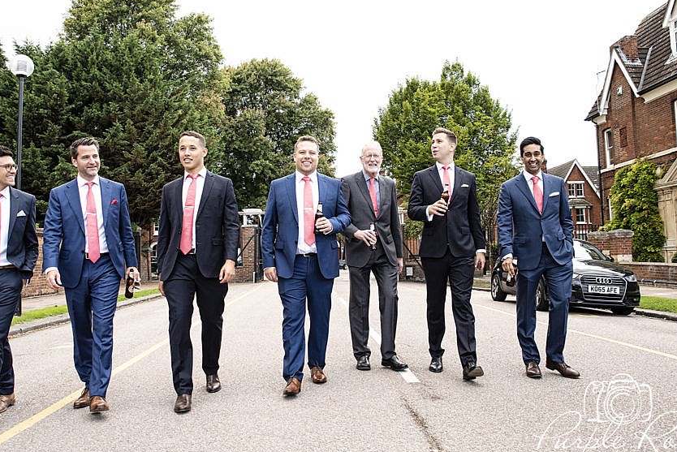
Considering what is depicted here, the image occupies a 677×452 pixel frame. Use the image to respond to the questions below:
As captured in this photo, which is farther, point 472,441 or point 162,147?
point 162,147

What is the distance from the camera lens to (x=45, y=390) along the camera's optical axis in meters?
5.60

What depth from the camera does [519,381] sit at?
566cm

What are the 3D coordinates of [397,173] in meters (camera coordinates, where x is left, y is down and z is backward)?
(-3.38, -3.05, -35.81)

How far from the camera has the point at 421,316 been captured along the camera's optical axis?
12.3 metres

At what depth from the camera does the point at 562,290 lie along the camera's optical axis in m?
5.89

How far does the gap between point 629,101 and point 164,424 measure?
92.7 ft

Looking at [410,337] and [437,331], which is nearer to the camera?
[437,331]

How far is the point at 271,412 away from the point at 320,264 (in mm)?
1449

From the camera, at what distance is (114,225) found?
501 cm

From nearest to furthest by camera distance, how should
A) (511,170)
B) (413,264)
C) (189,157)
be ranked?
(189,157) < (511,170) < (413,264)

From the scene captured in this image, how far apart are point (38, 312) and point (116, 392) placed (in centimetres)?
870

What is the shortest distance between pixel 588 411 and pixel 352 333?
8.04 feet

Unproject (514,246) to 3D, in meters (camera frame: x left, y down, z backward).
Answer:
(-1.72, 0.20, -6.15)

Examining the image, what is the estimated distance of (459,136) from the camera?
33.6 m

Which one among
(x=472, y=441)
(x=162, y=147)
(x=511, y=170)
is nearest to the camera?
(x=472, y=441)

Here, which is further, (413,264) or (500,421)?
(413,264)

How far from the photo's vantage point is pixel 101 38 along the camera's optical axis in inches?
968

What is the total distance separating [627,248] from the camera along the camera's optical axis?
22.7 m

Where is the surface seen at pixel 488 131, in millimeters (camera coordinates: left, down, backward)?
(-8126, -5169, -33956)

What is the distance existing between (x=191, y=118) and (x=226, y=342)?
723 inches

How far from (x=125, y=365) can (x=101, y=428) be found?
8.75 feet

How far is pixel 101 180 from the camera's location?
5102 mm
